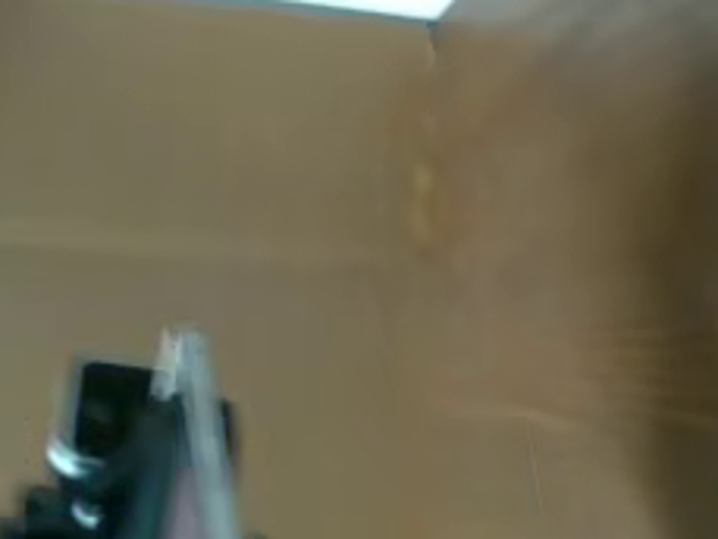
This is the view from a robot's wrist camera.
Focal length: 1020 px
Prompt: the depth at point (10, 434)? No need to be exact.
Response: That's 77 cm.

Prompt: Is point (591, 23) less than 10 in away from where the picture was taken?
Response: no

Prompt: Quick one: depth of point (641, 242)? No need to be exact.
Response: I'd estimate 53 cm.

